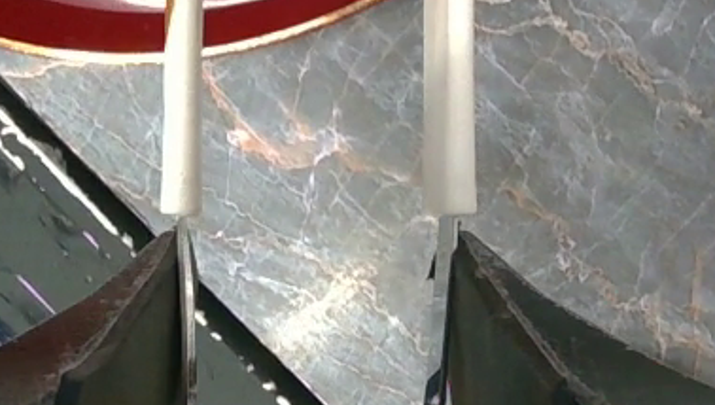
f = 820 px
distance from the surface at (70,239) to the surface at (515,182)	0.14 m
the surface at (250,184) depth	0.24 m
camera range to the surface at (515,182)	0.23 m
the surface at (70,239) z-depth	0.26 m
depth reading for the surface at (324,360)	0.26 m
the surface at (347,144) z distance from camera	0.24 m
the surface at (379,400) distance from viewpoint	0.26 m
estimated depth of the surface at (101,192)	0.25 m
